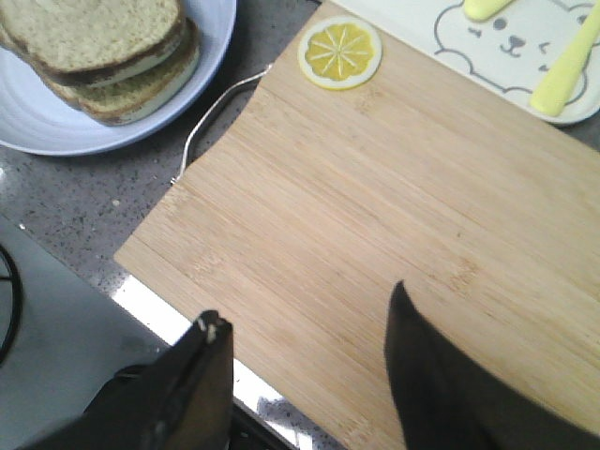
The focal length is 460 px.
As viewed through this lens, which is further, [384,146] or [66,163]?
[66,163]

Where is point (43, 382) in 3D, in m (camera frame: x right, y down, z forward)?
(-0.611, 0.407, 1.122)

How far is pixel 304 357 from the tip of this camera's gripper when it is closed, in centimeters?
16.6

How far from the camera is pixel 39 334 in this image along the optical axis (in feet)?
3.804

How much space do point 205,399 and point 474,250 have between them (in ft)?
0.785

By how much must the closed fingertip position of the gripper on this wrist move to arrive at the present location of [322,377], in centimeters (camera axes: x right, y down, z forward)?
(1.2, 6.3, 15.4)

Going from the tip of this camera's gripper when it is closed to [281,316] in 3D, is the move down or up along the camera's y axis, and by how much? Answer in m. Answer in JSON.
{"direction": "down", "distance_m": 0.030}

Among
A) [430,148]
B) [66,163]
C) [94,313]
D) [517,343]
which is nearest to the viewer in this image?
[517,343]

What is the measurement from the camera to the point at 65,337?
3.780ft

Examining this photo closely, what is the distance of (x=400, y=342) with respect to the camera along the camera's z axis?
0.091m

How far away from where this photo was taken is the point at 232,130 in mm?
320

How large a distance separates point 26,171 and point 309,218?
8.46 inches

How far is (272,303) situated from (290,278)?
0.061ft

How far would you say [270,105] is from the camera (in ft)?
1.065

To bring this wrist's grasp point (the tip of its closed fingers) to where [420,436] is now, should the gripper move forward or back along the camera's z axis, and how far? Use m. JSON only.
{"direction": "back", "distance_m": 0.038}

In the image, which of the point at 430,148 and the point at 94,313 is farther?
the point at 94,313

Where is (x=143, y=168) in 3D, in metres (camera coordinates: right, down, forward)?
(-0.111, -0.033, 0.336)

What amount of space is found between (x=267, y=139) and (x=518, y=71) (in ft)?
0.616

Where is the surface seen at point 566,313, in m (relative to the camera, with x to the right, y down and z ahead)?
(0.157, 0.058, 0.271)

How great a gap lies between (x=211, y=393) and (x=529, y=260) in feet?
0.823

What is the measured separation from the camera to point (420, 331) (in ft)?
0.312

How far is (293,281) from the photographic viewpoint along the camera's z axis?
0.287m

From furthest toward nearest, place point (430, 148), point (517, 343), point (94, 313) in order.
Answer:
1. point (94, 313)
2. point (430, 148)
3. point (517, 343)

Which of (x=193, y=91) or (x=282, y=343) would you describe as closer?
(x=282, y=343)

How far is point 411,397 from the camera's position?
84 mm

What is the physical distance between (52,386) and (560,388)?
3.849ft

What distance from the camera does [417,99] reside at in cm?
31.9
